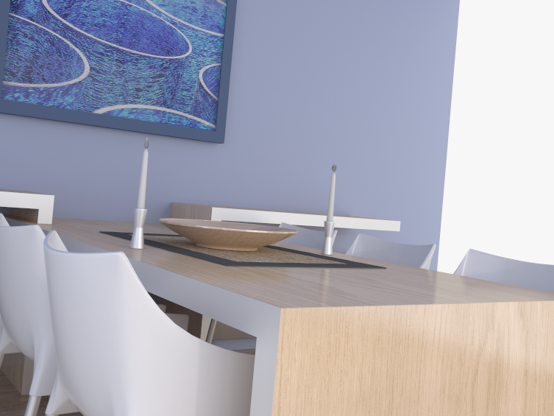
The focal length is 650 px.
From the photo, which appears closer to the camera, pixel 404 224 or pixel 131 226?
pixel 131 226

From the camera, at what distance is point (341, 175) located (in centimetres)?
426

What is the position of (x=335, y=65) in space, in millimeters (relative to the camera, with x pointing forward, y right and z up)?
(4173, 374, 919)

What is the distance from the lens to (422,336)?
137 cm

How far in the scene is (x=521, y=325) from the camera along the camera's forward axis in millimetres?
1560

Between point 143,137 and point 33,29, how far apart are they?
30.0 inches

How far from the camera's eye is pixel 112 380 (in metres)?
1.21

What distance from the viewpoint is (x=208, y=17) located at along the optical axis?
3.56m

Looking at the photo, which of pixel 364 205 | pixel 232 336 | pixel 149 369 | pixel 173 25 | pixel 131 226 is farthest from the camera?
pixel 364 205

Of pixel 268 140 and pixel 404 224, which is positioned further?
pixel 404 224

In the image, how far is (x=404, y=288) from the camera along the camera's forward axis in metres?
1.62

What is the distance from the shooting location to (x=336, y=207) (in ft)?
13.9

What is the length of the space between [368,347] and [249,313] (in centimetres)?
25

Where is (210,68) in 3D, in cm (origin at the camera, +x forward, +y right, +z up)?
(359, -37, 77)

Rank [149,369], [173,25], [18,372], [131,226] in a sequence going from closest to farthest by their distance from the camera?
[149,369], [18,372], [131,226], [173,25]

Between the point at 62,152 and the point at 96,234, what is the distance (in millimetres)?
971

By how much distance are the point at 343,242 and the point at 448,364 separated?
9.47 ft

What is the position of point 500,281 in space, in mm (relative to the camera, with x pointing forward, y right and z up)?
(2272, 776, -255)

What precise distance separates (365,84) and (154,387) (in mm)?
3422

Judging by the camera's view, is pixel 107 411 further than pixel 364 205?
No

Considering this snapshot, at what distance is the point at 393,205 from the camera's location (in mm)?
4541

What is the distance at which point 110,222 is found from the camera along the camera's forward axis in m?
3.24

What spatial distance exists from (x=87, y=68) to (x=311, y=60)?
4.77 ft
